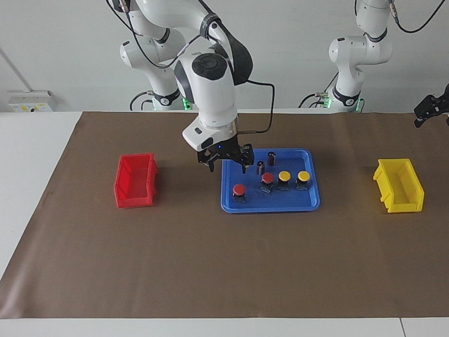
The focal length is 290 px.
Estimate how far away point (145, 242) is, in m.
0.901
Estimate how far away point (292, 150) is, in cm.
110.2
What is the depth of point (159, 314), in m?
0.781
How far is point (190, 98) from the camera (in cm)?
63.0
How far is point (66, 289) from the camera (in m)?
0.814
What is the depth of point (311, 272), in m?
0.857
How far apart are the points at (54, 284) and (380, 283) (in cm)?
94.2
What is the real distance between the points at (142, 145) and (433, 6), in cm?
162.9
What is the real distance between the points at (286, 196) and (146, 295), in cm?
52.6
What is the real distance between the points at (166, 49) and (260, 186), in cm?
63.6
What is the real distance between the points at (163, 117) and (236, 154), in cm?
60.5
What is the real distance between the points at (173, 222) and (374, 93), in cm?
167.5
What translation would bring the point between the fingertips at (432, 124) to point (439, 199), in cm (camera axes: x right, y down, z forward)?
17.3, 22.6, 24.2
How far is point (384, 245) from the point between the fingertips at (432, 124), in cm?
39.2
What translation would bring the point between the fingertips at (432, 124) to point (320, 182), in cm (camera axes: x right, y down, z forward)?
-24.1, 17.0, 26.0
